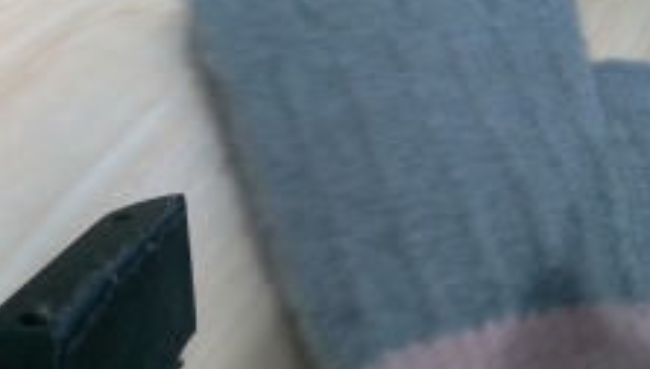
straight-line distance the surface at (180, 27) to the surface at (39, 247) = 6.2cm
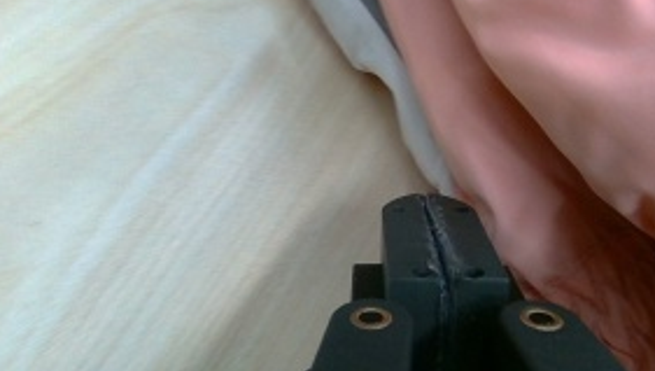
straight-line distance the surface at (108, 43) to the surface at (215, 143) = 4.1cm
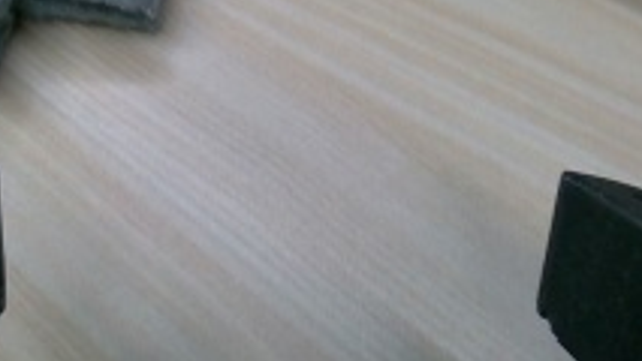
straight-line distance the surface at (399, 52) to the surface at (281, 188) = 4.8cm
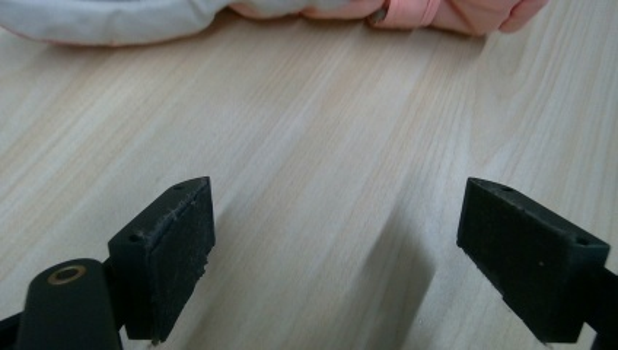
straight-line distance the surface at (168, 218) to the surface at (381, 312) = 7.5cm
